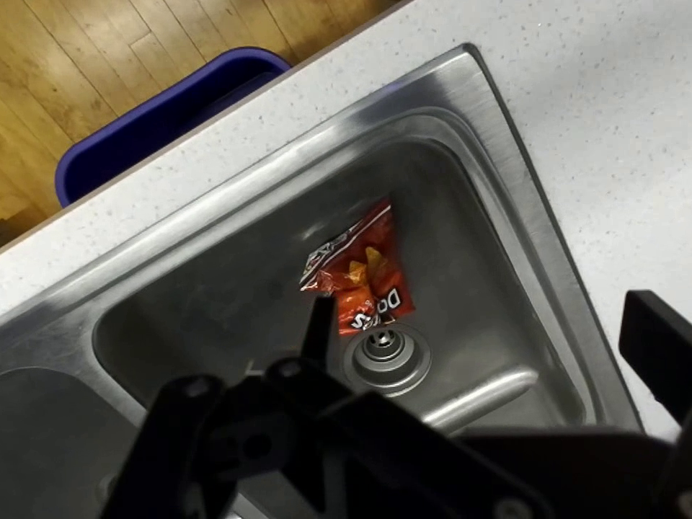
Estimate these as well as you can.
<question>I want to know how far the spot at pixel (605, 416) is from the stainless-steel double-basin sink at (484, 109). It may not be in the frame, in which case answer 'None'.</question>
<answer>Around 379mm</answer>
